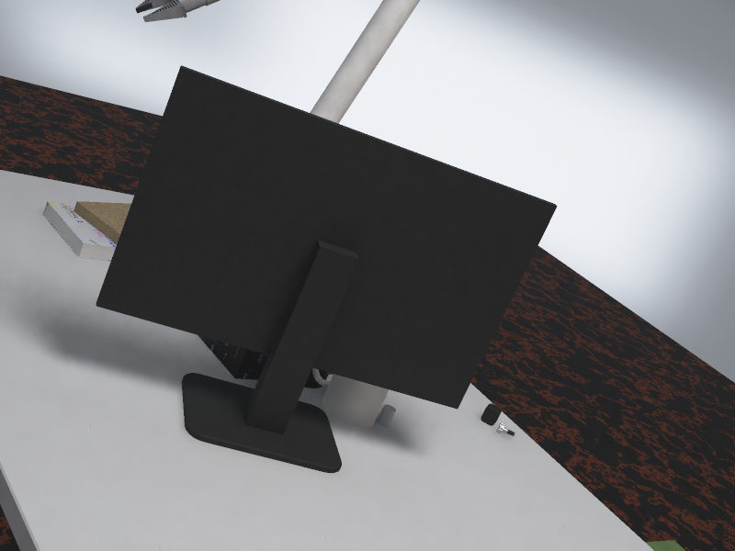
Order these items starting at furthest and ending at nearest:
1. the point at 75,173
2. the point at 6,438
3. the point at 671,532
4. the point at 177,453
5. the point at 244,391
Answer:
the point at 75,173, the point at 671,532, the point at 244,391, the point at 177,453, the point at 6,438

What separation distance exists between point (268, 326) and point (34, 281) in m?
0.416

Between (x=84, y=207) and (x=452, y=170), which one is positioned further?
(x=84, y=207)

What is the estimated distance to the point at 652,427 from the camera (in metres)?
4.843

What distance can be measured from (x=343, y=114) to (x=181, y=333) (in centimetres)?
62.1

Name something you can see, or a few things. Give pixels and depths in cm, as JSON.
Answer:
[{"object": "monitor", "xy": [313, 262], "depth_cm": 131.3}]

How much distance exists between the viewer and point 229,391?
4.774ft

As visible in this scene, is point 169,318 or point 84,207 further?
point 84,207

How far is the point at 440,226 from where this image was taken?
4.452 feet

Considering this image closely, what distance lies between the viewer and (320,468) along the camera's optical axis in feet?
4.496

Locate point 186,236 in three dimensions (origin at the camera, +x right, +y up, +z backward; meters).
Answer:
(-0.226, 0.049, -1.294)

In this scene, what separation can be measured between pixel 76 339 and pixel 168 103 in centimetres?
39.8

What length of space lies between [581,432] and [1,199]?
3.137 m

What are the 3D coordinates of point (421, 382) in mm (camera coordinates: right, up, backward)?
(75, -149, -1444)

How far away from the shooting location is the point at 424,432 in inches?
63.60

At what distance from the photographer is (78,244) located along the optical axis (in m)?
1.705

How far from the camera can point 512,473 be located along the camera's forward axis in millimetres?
1610

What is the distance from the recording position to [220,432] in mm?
1339
